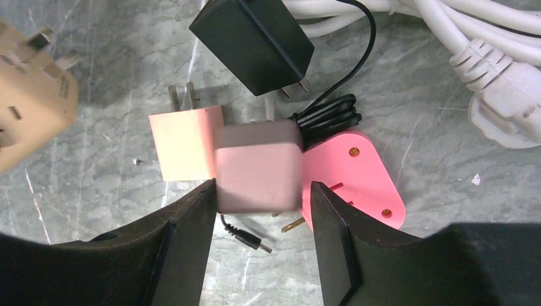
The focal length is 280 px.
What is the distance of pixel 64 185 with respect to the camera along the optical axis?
231 millimetres

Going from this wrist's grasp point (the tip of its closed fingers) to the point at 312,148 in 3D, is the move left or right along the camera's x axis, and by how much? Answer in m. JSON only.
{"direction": "right", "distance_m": 0.027}

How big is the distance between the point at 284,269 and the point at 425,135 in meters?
0.131

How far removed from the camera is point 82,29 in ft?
0.617

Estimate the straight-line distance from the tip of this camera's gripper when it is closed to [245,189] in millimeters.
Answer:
19

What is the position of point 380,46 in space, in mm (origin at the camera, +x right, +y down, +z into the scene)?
(56, -57, 148)

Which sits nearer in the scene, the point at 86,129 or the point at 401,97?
the point at 401,97

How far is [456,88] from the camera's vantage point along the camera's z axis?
0.145 m

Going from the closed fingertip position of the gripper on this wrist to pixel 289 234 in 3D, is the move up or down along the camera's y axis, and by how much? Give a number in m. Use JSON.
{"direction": "down", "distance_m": 0.039}

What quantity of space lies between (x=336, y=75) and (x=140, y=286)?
13.7cm

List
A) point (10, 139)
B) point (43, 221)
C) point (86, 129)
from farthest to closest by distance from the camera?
point (43, 221), point (86, 129), point (10, 139)

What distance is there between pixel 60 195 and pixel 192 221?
0.203 m

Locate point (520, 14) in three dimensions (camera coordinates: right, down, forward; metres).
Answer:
(0.106, -0.059, 0.119)

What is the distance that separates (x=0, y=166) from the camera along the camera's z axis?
14.4cm

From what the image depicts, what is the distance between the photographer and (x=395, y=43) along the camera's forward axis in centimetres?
14.6

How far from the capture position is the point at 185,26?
17.1 cm

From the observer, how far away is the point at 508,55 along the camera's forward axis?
0.344 ft

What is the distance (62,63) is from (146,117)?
0.056 m

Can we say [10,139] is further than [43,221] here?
No

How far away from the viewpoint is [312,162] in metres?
0.158

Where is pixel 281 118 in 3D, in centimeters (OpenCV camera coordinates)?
(0.4, -2.1, 17.1)

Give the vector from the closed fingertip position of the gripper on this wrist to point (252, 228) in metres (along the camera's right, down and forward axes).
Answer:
(-0.010, 0.036, 0.049)

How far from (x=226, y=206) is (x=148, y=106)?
0.340 ft

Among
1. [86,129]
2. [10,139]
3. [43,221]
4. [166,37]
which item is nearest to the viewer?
[10,139]

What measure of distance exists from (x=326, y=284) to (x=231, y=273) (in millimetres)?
132

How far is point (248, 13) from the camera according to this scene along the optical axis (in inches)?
4.39
